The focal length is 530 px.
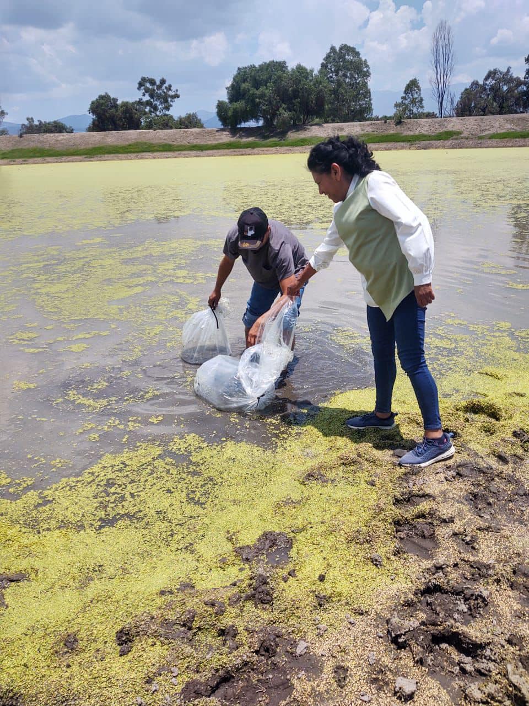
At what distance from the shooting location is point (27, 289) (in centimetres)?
631

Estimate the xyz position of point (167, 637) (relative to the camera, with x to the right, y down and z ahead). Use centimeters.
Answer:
(-33, 96, 179)

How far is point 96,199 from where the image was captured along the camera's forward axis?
14875mm

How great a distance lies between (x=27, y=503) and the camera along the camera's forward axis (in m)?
2.60

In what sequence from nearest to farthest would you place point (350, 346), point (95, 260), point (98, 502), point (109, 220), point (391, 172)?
point (98, 502), point (350, 346), point (95, 260), point (109, 220), point (391, 172)

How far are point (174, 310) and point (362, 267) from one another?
10.4ft

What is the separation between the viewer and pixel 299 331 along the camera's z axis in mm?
4828

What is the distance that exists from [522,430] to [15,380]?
347 centimetres

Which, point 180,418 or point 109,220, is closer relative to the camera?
point 180,418

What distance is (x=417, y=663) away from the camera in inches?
64.2

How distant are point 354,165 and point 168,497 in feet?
6.10

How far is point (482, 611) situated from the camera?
1771 mm

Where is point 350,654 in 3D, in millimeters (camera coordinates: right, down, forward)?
(273, 954, 1676)

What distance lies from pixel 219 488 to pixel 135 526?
0.46 meters

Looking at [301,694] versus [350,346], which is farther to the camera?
[350,346]

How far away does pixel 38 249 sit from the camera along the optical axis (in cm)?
859

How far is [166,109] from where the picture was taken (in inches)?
2409

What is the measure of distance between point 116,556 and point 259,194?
1271cm

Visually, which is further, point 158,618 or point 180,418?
point 180,418

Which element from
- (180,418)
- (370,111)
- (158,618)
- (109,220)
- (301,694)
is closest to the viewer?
(301,694)

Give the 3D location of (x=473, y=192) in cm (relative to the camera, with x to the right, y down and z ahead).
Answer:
(499, -383, 1262)

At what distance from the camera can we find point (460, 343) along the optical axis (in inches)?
171

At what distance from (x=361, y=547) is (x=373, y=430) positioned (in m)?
1.05
